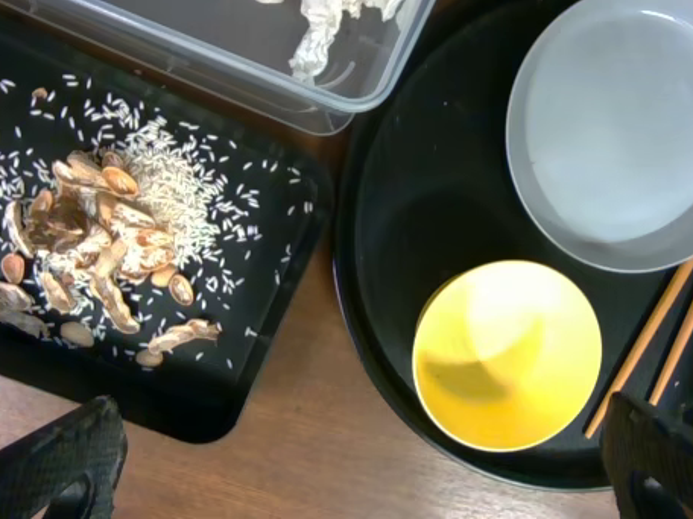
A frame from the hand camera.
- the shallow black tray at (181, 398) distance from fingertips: 27 cm
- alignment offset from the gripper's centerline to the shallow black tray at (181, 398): left: 12 cm, then down: 16 cm
